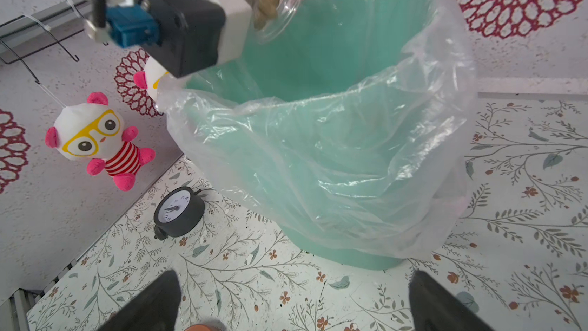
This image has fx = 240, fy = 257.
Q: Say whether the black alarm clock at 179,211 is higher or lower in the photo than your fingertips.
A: The black alarm clock at 179,211 is higher in the photo.
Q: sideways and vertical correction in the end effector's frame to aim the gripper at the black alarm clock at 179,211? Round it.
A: It's 0.23 meters left and 0.21 meters down.
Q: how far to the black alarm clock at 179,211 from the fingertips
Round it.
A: I'd put it at 0.43 meters.
